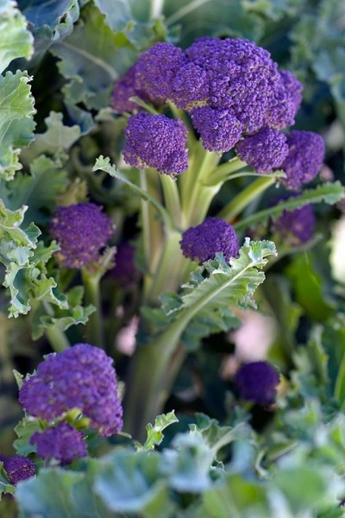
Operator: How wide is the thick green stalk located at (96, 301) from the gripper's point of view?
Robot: 0.8 centimeters
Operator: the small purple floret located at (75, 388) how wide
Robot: 4.2 centimeters
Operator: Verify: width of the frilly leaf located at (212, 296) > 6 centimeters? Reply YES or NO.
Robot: NO
